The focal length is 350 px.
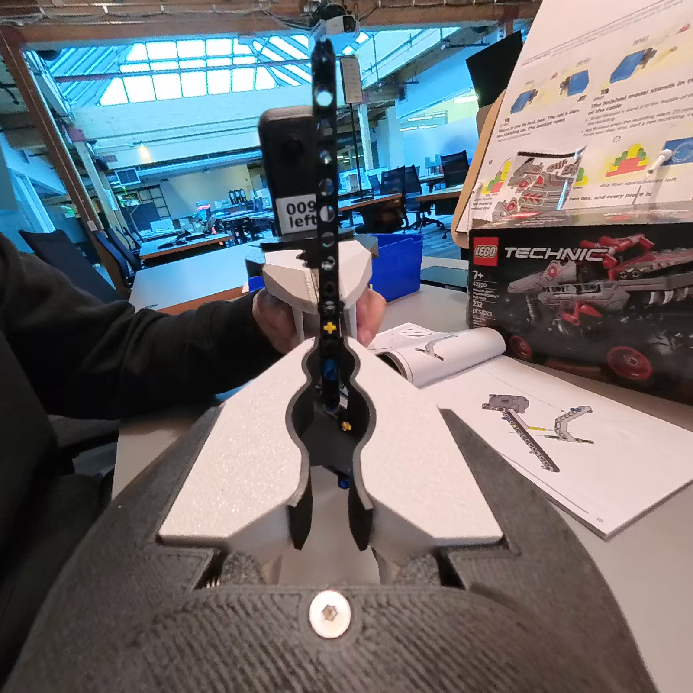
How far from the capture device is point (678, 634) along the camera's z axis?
0.16 meters

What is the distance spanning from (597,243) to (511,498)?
1.034 feet

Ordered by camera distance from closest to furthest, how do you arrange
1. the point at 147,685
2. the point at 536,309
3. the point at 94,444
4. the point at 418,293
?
the point at 147,685, the point at 536,309, the point at 94,444, the point at 418,293

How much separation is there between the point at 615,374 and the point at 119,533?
1.285ft

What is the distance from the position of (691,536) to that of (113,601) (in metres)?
0.28

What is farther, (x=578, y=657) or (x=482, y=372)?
(x=482, y=372)

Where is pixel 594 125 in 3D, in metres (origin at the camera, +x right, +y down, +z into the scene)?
(0.283, -0.252, 0.438)

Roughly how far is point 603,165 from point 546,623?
511 millimetres

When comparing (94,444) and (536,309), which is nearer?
(536,309)

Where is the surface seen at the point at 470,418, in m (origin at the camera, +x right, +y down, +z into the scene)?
(0.111, 0.067, 0.318)

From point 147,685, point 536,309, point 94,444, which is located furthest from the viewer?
point 94,444

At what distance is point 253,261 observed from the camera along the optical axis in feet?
0.71

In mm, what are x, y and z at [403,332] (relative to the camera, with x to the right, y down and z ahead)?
(81, -18, 525)

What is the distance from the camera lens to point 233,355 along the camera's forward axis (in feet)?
1.15

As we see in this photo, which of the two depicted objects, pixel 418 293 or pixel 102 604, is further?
pixel 418 293

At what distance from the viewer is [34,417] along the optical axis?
0.959 ft

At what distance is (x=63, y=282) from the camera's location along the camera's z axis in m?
0.37

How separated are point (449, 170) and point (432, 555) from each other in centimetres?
506.6

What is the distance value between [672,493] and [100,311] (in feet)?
1.69

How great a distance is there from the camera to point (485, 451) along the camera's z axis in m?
0.08

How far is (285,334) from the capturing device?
11.24 inches

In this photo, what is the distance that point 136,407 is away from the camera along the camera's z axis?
0.40m

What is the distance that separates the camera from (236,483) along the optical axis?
7.0 centimetres
